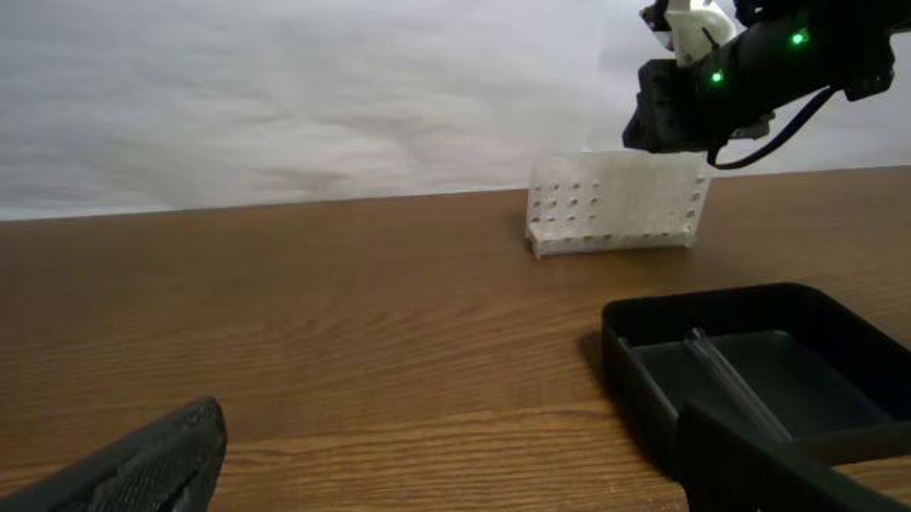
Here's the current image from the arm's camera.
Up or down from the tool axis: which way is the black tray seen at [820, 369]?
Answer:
down
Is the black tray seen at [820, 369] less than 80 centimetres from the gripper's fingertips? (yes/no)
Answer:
yes
